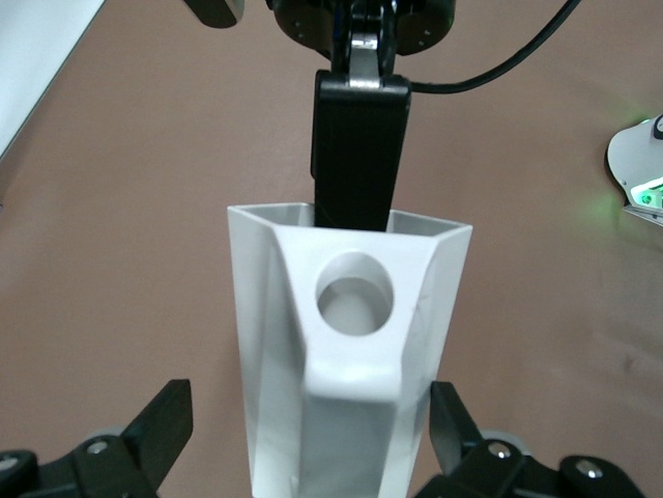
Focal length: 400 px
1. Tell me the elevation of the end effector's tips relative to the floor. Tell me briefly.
The tips are 432mm up.
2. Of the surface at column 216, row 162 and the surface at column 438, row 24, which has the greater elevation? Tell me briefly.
The surface at column 438, row 24 is higher.
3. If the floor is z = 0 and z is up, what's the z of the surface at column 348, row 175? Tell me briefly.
Its height is 444mm.
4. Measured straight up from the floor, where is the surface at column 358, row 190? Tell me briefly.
Its height is 440mm.
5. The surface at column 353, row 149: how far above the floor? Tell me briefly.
Its height is 453mm.
